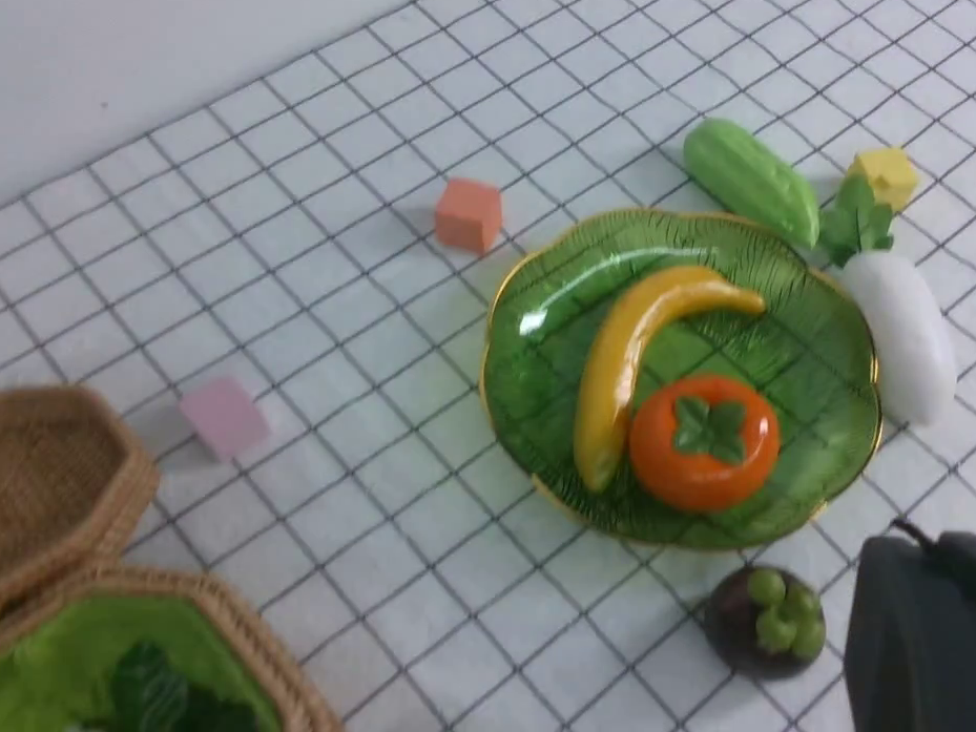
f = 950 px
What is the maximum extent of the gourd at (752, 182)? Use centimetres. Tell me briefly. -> Best guess, 12.0 centimetres.
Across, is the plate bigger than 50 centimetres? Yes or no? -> no
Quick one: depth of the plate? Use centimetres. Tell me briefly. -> Approximately 63.2 centimetres.
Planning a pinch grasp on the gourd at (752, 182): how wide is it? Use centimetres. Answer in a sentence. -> That'd be about 4.7 centimetres.
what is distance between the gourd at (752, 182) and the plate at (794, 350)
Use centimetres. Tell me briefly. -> About 11.9 centimetres apart.
